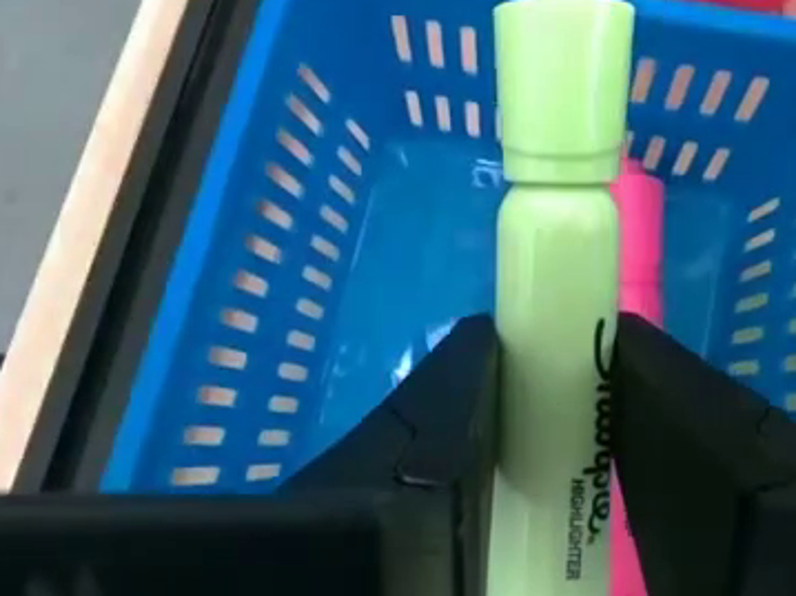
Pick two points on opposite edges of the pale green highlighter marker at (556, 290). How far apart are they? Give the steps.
Real size: about 1.6 cm
Edge pixels: (495, 289), (615, 291)
Size in the image = sqrt((615 - 495)^2 + (291 - 289)^2) = 120 px
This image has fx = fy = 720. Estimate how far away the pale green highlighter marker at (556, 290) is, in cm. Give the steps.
Depth = focal length * real size / size in the image = 720 * 1.6 / 120 = 9.6 cm
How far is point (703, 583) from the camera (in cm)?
6.9
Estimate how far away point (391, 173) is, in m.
0.18
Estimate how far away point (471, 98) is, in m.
0.16
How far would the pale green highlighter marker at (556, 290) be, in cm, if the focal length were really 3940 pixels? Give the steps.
Depth = focal length * real size / size in the image = 3940 * 1.6 / 120 = 52.5 cm
